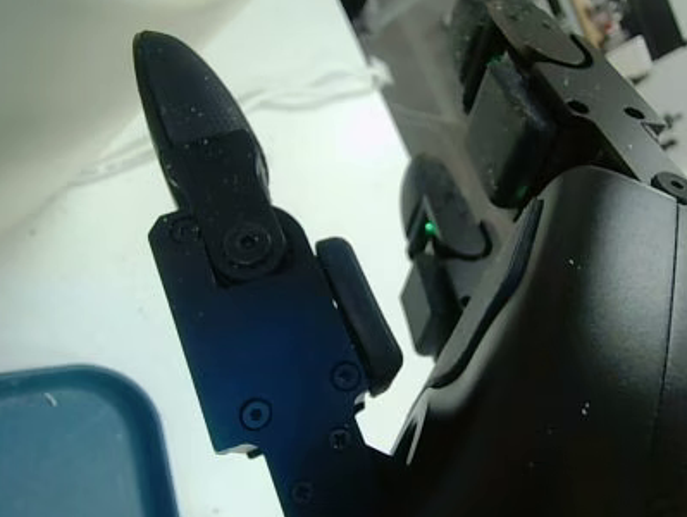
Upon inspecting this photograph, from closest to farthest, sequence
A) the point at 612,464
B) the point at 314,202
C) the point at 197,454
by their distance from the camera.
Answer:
the point at 612,464, the point at 197,454, the point at 314,202

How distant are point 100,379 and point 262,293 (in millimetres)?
177

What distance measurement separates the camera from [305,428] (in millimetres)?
72

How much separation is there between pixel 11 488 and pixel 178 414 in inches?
2.89

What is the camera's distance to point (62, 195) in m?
0.255

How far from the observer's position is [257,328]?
0.253ft

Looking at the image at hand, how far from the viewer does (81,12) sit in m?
0.116

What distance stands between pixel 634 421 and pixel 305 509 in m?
0.045

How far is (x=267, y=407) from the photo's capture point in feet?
0.241

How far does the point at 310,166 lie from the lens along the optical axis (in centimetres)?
40.2

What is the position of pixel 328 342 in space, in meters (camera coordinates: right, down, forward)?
(-0.002, 0.012, 0.077)

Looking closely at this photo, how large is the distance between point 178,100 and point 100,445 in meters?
0.181

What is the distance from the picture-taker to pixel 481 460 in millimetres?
60

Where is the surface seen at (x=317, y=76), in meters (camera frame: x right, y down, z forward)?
(-0.020, -0.152, 0.449)

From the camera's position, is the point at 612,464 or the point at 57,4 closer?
the point at 612,464

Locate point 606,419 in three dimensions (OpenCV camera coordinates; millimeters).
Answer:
(32, 20, 59)

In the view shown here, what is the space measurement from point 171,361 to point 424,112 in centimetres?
243.5

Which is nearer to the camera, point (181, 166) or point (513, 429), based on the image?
point (513, 429)

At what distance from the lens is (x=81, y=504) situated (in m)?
0.207

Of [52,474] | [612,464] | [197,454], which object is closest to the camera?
[612,464]

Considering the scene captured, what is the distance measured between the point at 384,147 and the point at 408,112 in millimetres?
2036

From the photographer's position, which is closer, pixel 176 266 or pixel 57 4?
pixel 176 266

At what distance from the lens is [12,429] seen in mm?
201
